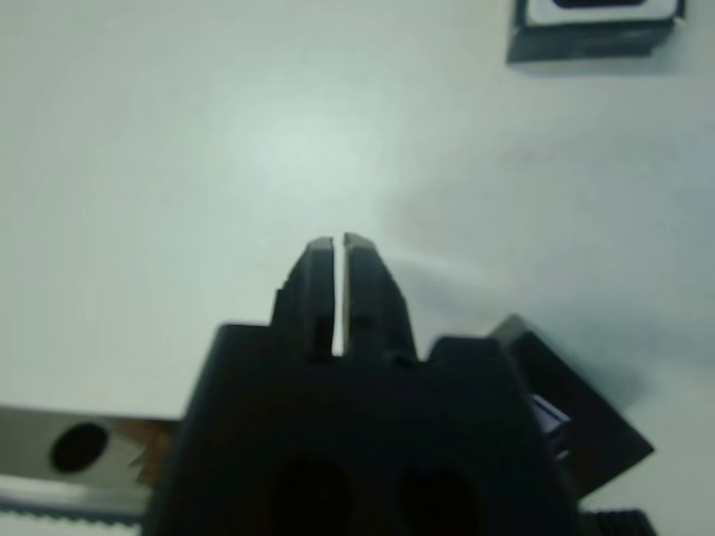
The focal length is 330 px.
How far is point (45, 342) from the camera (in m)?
0.24
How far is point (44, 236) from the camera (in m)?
0.23
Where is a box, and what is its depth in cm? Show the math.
Position in the image: (550, 28)
Edge pixels: (511, 31), (671, 31)
Size in the image = 671 - 511 = 160 px
True size ~ 4.9 cm
Distance = focal length * true size / size in the image = 330 * 4.9 / 160 = 10.1 cm
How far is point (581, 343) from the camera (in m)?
0.13
